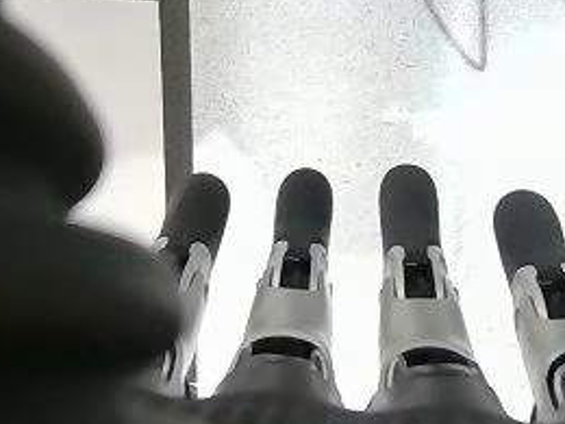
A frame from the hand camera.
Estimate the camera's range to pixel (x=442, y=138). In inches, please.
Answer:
Maybe 20.1 inches.
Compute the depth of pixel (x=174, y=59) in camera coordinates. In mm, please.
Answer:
Its depth is about 501 millimetres.
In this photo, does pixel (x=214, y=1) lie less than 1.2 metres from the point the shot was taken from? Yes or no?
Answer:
Yes
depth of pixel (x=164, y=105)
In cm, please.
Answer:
Roughly 48.9 centimetres.
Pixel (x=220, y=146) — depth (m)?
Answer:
Pixel (x=220, y=146) sits about 0.535 metres away.
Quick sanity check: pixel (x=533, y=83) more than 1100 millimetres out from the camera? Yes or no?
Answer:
No
